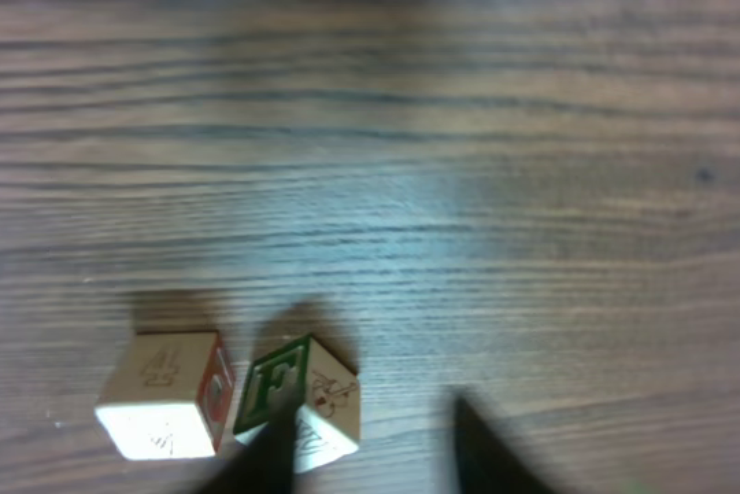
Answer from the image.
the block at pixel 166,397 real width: 4.1 cm
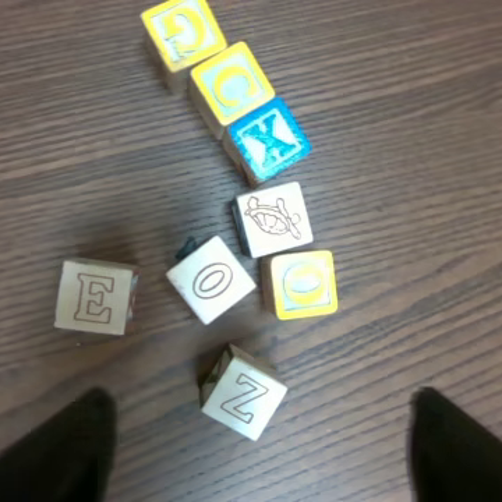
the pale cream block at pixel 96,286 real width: 3.2 cm
